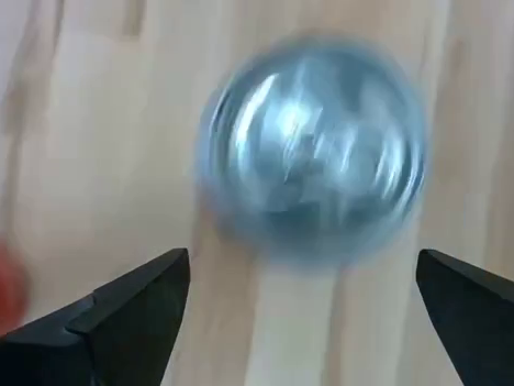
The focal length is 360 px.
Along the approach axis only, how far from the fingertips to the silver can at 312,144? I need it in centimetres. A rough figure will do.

Looks like 11 cm.

